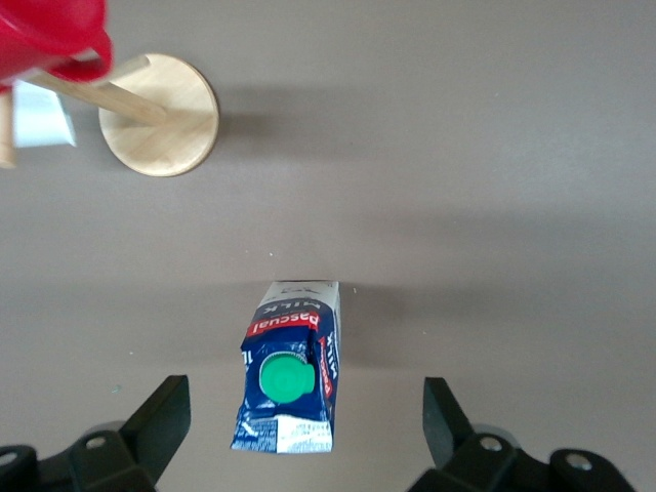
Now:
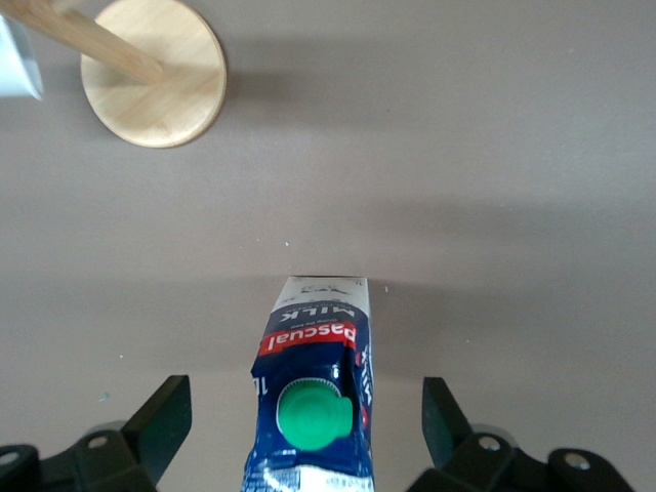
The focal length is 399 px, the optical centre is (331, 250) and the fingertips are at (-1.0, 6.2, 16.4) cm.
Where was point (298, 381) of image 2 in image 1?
[275, 354]
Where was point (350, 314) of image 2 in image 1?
[316, 306]
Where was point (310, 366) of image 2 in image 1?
[283, 343]
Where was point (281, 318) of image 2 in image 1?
[264, 311]
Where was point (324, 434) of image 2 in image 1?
[294, 390]
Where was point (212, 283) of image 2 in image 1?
[208, 288]
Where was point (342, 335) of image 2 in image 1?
[308, 320]
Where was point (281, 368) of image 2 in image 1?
[262, 345]
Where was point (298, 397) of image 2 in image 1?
[275, 365]
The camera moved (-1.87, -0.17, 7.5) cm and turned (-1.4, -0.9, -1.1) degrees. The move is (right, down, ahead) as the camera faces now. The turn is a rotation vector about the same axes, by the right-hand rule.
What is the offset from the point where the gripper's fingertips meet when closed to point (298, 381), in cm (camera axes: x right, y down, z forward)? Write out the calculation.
Match in image 1: (275, 354)
Lens distortion: small
Without the rotation = (275, 354) rotated by (1.4, 0.9, 1.1) degrees = (280, 342)
Disparity in y = 342 - 381 = -39 px
Pixels from centre = 342 - 250 = 92 px
Depth = (focal length * move down - pixels from centre * move ahead) / disparity = (399 * (-0.17) - 92 * 7.5) / (-39) = (-67.83 - 690) / (-39) = -757.83 / (-39) = 19.4 cm
Right of the camera = (x - centre x) * depth / focal length = (298 - 331) * 19.4 / 399 = -1.6 cm
Down from the camera = (y - centre y) * depth / focal length = (381 - 250) * 19.4 / 399 = 6.4 cm
From the fingertips = (right, down, depth) - fingertips = (-1.6, 6.4, 19.4) - (-1.0, 6.2, 16.4) = (-0.6, 0.2, 3.0) cm
Is that point where the fingertips would close? no
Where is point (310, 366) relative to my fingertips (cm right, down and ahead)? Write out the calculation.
Match in image 1: (283, 343)
Lens distortion: small
Without the rotation = (283, 343) rotated by (1.4, 0.9, 1.1) degrees = (288, 332)
Disparity in y = 332 - 366 = -34 px
Pixels from centre = 332 - 250 = 82 px
Depth = (focal length * move down - pixels from centre * move ahead) / disparity = (399 * (-0.17) - 82 * 7.5) / (-34) = (-67.83 - 615) / (-34) = -682.83 / (-34) = 20.1 cm
Right of the camera = (x - centre x) * depth / focal length = (310 - 331) * 20.1 / 399 = -1.1 cm
Down from the camera = (y - centre y) * depth / focal length = (366 - 250) * 20.1 / 399 = 5.8 cm
From the fingertips = (right, down, depth) - fingertips = (-1.1, 5.8, 20.1) - (-1.0, 6.2, 16.4) = (-0.1, -0.4, 3.7) cm
Is that point where the fingertips would close? no
